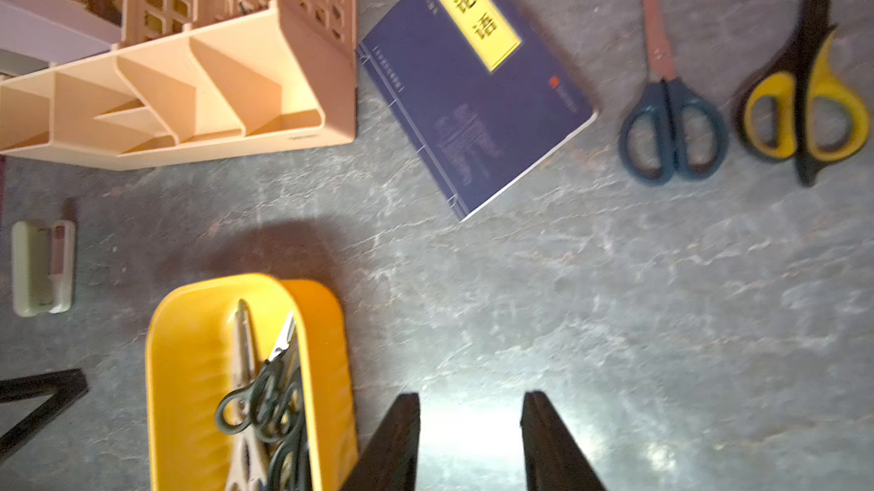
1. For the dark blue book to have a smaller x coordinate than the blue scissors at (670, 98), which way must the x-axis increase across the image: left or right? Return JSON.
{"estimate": "right"}
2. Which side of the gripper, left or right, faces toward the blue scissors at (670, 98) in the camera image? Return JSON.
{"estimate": "right"}
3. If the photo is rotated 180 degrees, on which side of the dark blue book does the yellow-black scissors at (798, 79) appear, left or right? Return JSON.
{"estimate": "left"}
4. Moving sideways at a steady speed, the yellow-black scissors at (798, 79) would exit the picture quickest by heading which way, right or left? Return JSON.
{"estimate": "right"}
